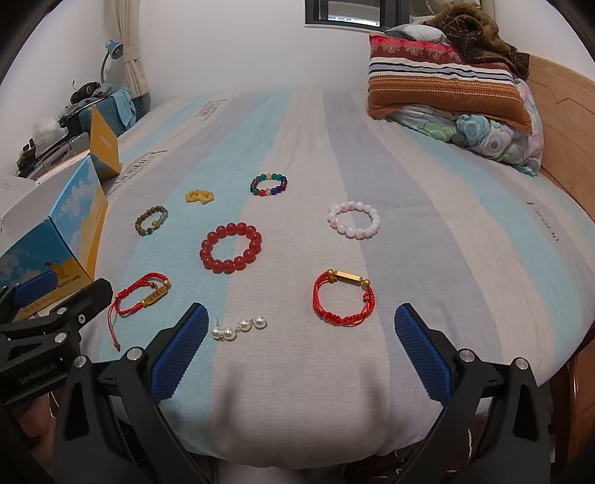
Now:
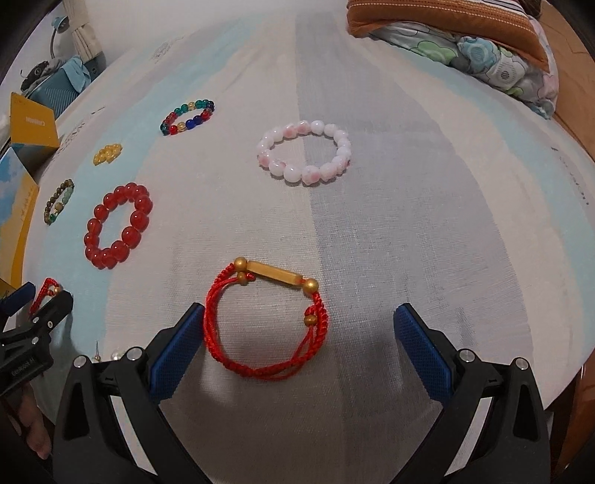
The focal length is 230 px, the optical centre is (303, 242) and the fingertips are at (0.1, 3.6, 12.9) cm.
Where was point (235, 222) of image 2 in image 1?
[319, 253]
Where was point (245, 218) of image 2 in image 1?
[326, 252]
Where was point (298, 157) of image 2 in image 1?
[350, 222]
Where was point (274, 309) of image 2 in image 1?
[347, 294]
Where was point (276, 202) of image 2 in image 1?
[342, 245]
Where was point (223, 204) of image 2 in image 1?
[311, 244]
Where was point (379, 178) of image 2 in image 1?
[392, 235]
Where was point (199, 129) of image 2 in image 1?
[280, 196]
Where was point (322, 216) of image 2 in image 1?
[366, 253]
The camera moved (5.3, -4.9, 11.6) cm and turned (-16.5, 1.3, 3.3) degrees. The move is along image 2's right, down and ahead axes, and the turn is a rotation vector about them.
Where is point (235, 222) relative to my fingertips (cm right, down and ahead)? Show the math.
Same point in image 1: (319, 253)
Lens distortion: small
Without the rotation = (319, 253) rotated by (16.5, -1.3, -3.3) degrees = (313, 185)
Shift in x = 313 - 235 = 78 px
Pixels from centre = 313 - 303 = 10 px
Depth = (focal length · move right - pixels from centre · move ahead) / shift = (230 · 5.3 - 10 · 11.6) / 78 = (1219 - 116) / 78 = 1103 / 78 = 14.1 cm
Right of the camera ≈ -4.3 cm
Down from the camera ≈ -1.3 cm
From the fingertips = (right, down, depth) - fingertips = (-4.3, -1.3, 14.1) - (0.1, 3.6, 12.9) = (-4.4, -4.9, 1.2) cm
Between the fingers? no
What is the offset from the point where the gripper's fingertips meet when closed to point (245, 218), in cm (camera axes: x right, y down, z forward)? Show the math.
Same point in image 1: (326, 252)
Lens distortion: small
Without the rotation = (326, 252) rotated by (16.5, -1.3, -3.3) degrees = (320, 183)
Shift in x = 320 - 245 = 75 px
Pixels from centre = 320 - 303 = 17 px
Depth = (focal length · move right - pixels from centre · move ahead) / shift = (230 · 5.3 - 17 · 11.6) / 75 = (1219 - 197.2) / 75 = 1021.8 / 75 = 13.6 cm
Right of the camera = (x - centre x) · depth / focal length = (245 - 303) · 13.6 / 230 = -3.4 cm
Down from the camera = (y - centre y) · depth / focal length = (218 - 242) · 13.6 / 230 = -1.4 cm
From the fingertips = (right, down, depth) - fingertips = (-3.4, -1.4, 13.6) - (0.1, 3.6, 12.9) = (-3.5, -5.0, 0.7) cm
Between the fingers? no
